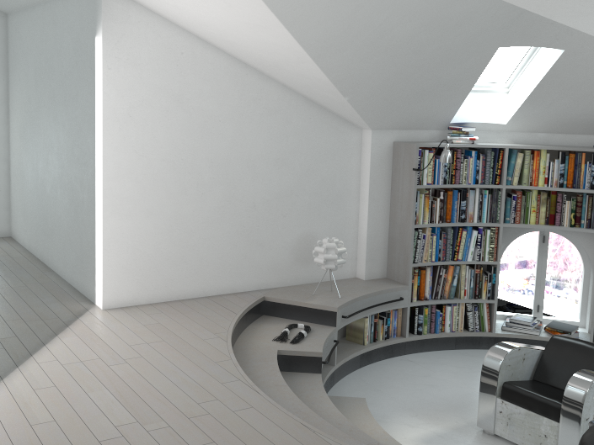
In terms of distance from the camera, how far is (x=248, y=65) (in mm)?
6447

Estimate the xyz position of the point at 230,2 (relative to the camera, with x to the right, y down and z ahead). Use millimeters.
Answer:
(-449, -1484, 4971)

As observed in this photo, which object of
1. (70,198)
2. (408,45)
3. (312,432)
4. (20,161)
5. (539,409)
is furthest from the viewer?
(20,161)

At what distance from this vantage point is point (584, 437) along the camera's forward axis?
3.78 metres

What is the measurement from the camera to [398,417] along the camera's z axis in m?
5.95

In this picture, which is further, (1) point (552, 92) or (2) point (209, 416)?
(1) point (552, 92)

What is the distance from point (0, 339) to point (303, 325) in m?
2.43

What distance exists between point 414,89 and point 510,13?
43.4 inches

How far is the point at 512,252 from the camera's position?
22.8 meters

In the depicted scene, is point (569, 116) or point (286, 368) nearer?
point (286, 368)

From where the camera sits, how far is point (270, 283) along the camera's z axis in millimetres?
6945

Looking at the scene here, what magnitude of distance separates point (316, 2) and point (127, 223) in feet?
7.93

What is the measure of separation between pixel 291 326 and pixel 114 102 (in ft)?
7.76

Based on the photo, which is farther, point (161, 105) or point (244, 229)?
point (244, 229)

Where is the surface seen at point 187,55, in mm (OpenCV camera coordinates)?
(-910, -1392, 6118)

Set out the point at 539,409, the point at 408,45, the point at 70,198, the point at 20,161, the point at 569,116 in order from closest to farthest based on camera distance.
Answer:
the point at 539,409 → the point at 408,45 → the point at 70,198 → the point at 569,116 → the point at 20,161

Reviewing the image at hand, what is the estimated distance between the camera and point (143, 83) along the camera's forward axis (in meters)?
5.95

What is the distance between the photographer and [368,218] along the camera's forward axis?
7.30 metres

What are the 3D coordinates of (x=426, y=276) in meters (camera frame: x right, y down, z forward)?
(1.27, 0.53, 7.41)

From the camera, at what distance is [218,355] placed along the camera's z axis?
5.15 meters

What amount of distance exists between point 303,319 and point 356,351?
684 mm

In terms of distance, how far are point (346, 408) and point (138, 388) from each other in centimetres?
178

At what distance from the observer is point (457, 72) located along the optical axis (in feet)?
21.3
